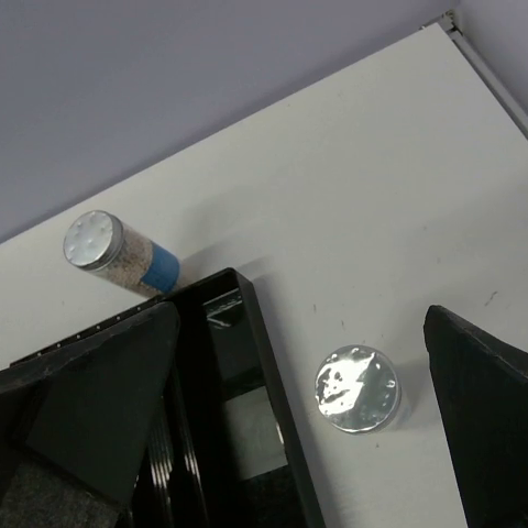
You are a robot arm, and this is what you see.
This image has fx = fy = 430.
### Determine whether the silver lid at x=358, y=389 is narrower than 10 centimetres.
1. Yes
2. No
1. Yes

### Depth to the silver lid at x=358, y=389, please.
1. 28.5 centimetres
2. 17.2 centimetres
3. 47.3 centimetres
1. 28.5 centimetres

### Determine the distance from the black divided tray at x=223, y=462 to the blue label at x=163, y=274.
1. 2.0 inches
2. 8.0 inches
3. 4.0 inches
2. 8.0 inches

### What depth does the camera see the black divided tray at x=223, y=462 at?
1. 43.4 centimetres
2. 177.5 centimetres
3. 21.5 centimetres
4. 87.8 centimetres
1. 43.4 centimetres

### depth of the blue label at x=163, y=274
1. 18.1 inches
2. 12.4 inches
1. 18.1 inches

